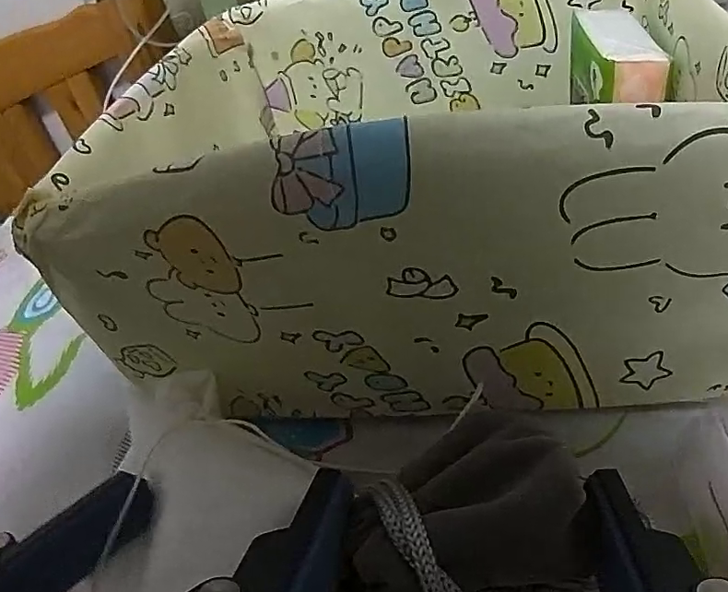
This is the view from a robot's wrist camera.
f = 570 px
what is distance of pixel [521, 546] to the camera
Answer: 97 mm
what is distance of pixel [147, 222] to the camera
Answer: 119 mm
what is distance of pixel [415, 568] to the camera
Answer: 100 mm
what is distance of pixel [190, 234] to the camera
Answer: 120 mm
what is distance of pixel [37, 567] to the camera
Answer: 114 mm
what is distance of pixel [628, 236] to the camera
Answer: 104 mm
